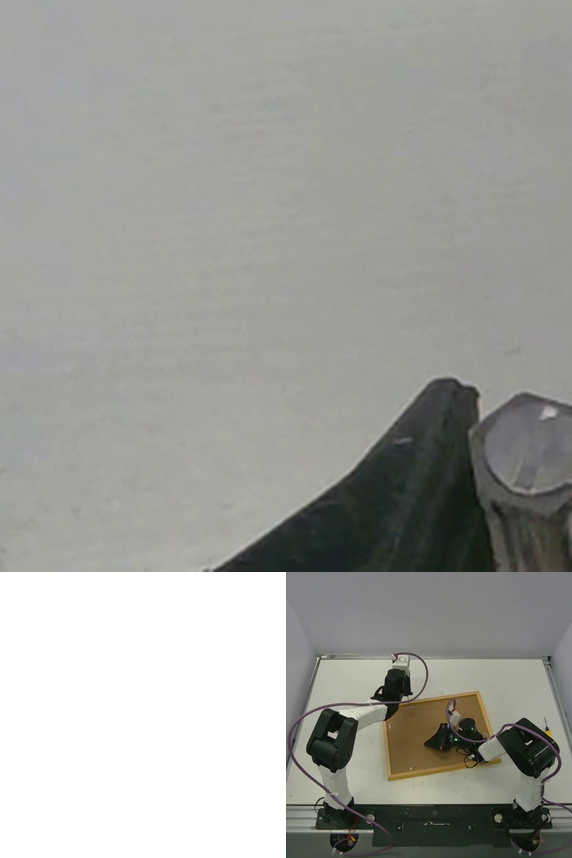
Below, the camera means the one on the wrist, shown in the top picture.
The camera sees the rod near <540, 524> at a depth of 109 millimeters.
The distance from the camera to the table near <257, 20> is 295 millimeters.
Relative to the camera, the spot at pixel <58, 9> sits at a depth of 305 millimeters.
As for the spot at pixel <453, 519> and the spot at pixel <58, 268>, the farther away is the spot at pixel <58, 268>.
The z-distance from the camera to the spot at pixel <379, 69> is 286 millimeters.
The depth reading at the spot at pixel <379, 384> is 262 millimeters.
